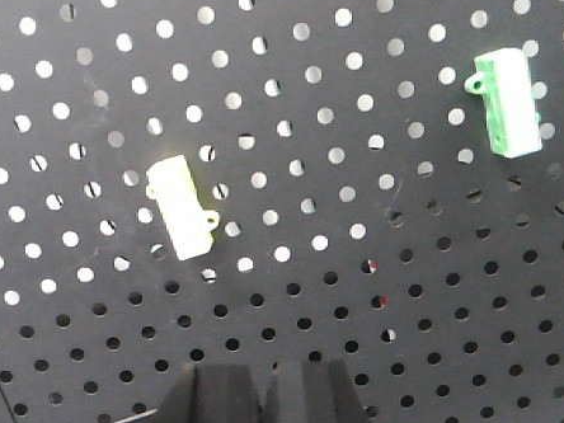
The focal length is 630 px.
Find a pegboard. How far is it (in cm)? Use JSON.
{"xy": [496, 297], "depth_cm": 26.5}
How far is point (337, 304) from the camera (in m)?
0.256
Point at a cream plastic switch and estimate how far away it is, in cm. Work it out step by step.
Position in the image: (191, 222)
Endpoints: (161, 160), (206, 253)
Span in pixels = sqrt((206 - 161)^2 + (253 - 160)^2) = 103 px
Physical span: about 3.8 cm
Distance = focal length * physical span / span in pixels = 630 * 3.8 / 103 = 23.2 cm
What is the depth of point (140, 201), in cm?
24.5
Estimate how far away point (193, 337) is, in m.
0.260
